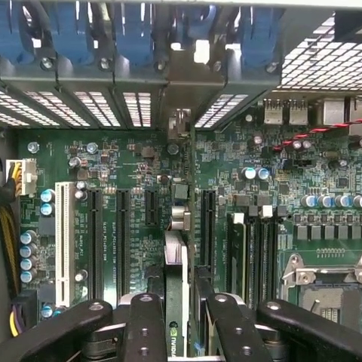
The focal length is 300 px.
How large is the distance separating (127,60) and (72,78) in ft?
0.069

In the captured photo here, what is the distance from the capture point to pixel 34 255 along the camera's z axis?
0.205m

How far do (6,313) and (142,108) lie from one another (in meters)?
0.174

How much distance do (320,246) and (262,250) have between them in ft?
0.152

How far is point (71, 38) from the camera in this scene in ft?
0.303

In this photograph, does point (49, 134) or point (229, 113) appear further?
point (49, 134)

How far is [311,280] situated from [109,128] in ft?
0.614

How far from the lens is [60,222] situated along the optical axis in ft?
0.647

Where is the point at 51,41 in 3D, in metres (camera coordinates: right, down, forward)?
(-0.045, -0.049, 0.101)

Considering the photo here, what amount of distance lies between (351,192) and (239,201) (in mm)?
88

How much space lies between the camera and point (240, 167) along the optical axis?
0.730 ft

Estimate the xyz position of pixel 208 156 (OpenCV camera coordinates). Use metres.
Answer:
(0.020, -0.018, 0.220)

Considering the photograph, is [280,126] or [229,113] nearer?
[229,113]

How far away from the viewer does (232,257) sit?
211 millimetres

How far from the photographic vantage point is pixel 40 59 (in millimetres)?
103

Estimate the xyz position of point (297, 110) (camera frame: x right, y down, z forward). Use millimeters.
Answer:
(80, -49, 209)

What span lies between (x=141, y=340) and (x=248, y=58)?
95 mm

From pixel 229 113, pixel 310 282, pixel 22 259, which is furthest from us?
pixel 310 282

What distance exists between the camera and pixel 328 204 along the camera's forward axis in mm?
220

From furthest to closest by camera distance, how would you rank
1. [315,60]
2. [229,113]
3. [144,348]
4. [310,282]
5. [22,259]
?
[310,282]
[22,259]
[229,113]
[315,60]
[144,348]

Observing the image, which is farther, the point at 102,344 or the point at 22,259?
the point at 22,259

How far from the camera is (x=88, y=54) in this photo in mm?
98

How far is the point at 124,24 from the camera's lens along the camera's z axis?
0.297 ft
